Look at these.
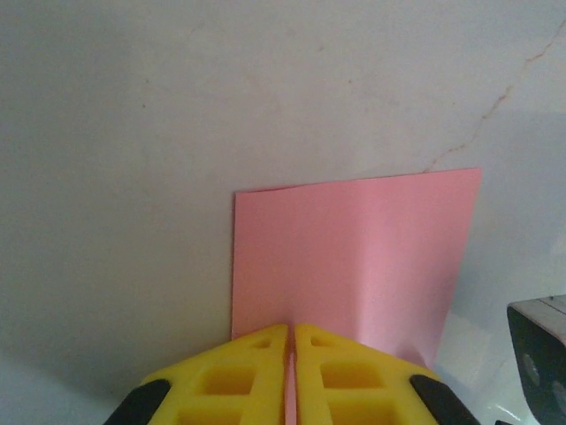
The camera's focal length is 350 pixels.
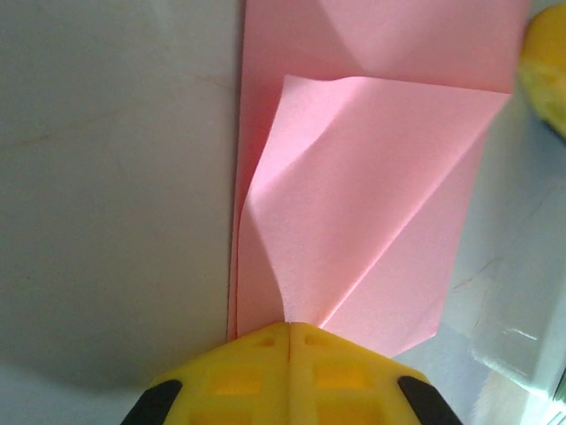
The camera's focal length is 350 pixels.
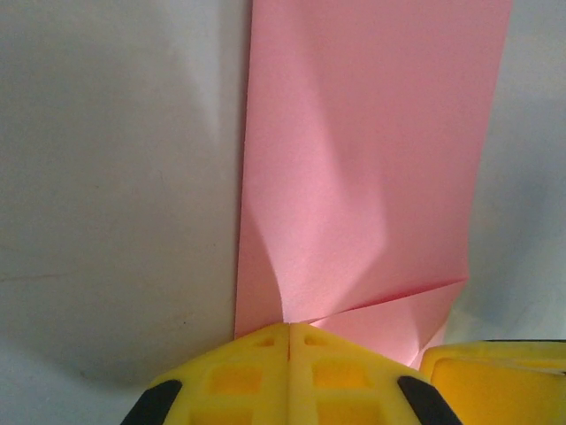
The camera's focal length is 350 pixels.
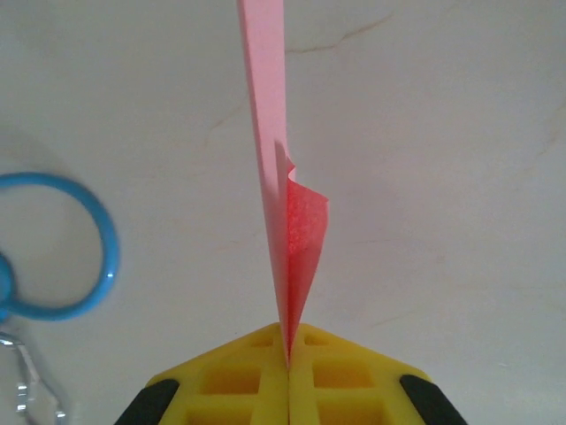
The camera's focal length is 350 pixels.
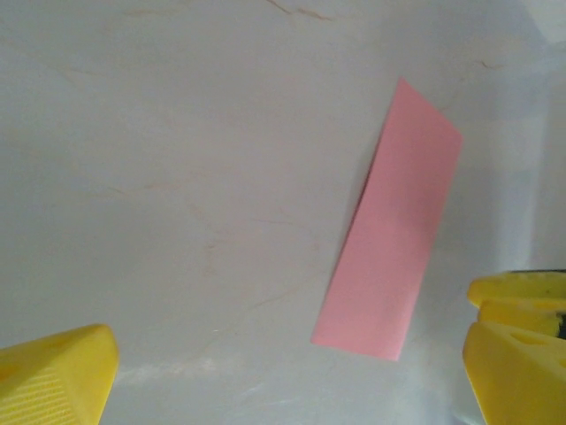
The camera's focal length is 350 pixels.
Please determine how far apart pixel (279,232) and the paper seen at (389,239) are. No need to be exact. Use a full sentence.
The straight-line distance between pixel (279,232) and the paper seen at (389,239) is 10 centimeters.
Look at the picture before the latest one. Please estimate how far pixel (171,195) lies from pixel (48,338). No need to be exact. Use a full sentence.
Taking depth into account, pixel (171,195) and pixel (48,338) are 15 centimeters apart.
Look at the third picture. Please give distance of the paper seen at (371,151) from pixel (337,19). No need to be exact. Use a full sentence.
The paper seen at (371,151) and pixel (337,19) sit about 3 centimeters from each other.
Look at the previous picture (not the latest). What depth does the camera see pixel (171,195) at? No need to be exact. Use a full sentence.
The distance between the lens and pixel (171,195) is 23 centimeters.
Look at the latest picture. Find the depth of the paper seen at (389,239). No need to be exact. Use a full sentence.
The estimated depth of the paper seen at (389,239) from the camera is 26 centimeters.
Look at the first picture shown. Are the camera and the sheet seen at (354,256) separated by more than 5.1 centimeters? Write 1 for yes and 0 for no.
1
